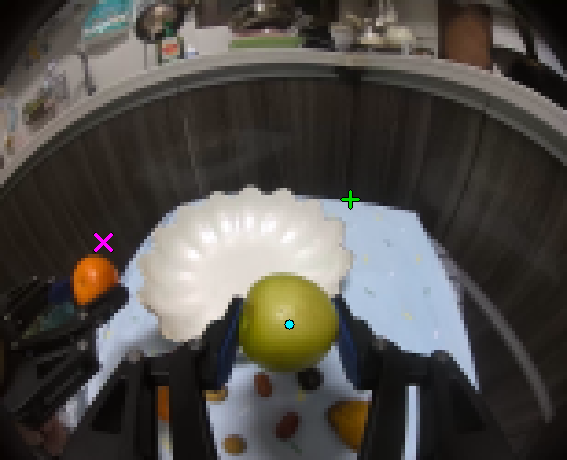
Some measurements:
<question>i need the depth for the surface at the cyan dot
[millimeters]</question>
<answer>79 millimeters</answer>
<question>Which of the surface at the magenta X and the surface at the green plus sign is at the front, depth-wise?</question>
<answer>The surface at the magenta X</answer>
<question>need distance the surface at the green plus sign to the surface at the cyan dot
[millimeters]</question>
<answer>669 millimeters</answer>
